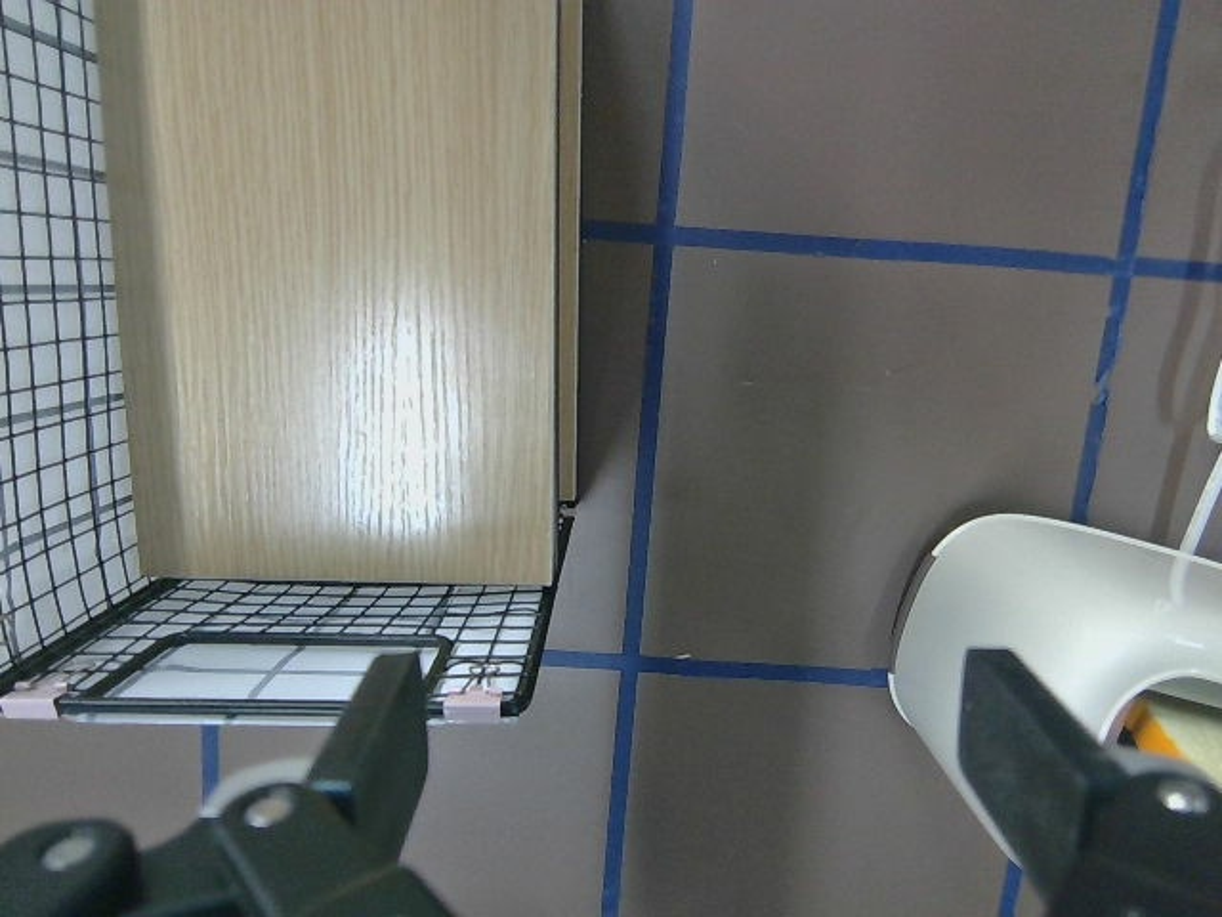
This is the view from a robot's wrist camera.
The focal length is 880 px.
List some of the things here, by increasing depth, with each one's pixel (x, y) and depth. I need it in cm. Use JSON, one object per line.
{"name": "black wire basket", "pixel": [84, 635], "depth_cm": 37.4}
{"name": "light wooden board", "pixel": [335, 220], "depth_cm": 38.6}
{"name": "light wooden board", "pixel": [569, 92], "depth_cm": 40.2}

